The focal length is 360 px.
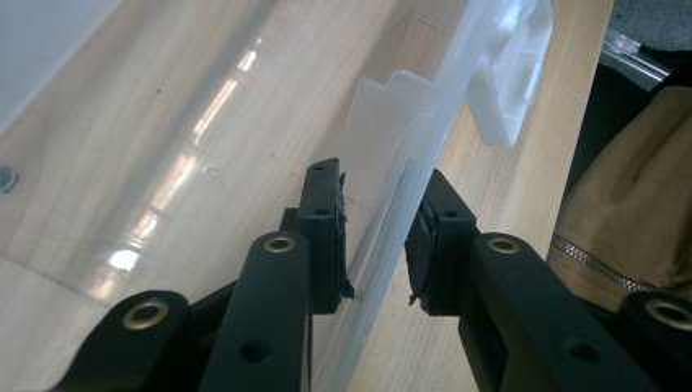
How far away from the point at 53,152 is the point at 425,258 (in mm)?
179

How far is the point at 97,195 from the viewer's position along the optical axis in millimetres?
162

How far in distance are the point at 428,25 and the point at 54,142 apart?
20.9 centimetres

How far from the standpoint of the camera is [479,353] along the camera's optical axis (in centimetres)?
7.2

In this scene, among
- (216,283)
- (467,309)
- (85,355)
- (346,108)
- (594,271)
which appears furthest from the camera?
(594,271)

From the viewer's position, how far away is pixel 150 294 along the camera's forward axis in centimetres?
6.4

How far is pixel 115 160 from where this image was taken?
0.168 meters

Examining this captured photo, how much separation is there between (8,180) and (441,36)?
9.22 inches

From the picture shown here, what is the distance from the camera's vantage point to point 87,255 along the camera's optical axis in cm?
15.5

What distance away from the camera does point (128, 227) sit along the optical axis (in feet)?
0.526

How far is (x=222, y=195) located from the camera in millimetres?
170

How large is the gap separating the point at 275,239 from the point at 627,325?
0.068 metres

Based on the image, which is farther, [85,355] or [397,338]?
[397,338]

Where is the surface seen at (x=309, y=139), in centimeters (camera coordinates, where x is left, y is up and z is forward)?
(1.9, 2.9, 18.3)

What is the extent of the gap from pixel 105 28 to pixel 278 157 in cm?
11.6

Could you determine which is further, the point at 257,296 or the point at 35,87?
the point at 35,87

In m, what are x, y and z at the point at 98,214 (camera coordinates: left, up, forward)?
(0.113, -0.008, 0.160)

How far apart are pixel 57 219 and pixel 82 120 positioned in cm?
4.9

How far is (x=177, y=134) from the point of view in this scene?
6.88 inches

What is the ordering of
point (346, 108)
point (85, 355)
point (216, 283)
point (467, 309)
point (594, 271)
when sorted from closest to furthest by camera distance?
point (85, 355), point (467, 309), point (216, 283), point (346, 108), point (594, 271)

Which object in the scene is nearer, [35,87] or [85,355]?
[85,355]

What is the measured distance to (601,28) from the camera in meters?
0.232

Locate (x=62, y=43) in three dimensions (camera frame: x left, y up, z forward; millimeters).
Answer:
(145, 79, 180)
